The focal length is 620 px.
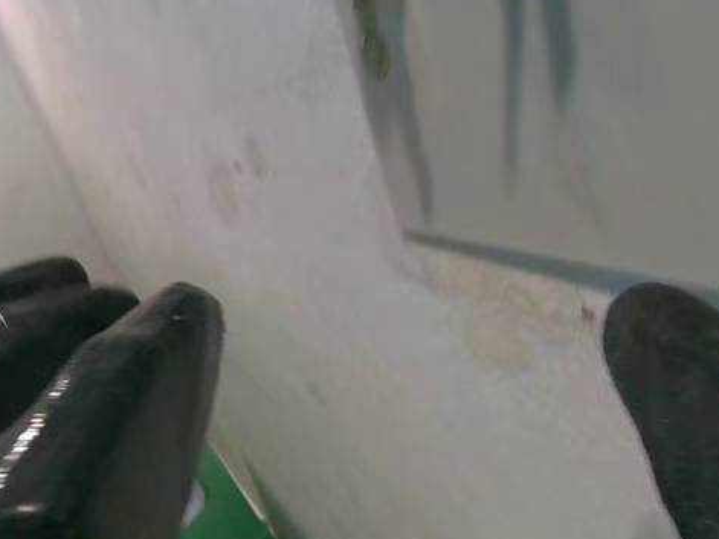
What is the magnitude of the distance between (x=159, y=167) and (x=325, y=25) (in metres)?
0.470

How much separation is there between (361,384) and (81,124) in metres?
0.817

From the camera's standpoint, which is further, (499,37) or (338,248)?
(338,248)

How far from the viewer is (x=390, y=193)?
0.242m

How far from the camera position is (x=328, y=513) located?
26.40 inches

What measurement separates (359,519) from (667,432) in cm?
52.1

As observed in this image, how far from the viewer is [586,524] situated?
0.715 ft

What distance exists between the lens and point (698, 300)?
8.9 cm

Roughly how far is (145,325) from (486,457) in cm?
22.1

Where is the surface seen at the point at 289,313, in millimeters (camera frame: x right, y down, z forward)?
(-52, 33, 464)

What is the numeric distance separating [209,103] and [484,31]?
0.287 m

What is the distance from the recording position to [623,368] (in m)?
0.098

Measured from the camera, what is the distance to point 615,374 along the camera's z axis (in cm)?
10.1

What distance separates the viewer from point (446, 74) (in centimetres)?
17.6

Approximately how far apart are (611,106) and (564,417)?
11.1cm

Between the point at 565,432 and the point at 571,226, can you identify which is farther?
the point at 565,432

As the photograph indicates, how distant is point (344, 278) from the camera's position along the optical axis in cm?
33.2

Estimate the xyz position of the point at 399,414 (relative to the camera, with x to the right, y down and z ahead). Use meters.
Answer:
(0.022, 0.081, 0.347)

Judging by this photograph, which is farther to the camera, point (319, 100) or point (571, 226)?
point (319, 100)

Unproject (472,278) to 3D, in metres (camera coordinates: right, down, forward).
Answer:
(0.039, 0.003, 0.217)

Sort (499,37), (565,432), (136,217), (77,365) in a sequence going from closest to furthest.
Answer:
(77,365) < (499,37) < (565,432) < (136,217)

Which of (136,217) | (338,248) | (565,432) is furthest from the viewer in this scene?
(136,217)

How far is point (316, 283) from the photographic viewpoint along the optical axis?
37.5 cm
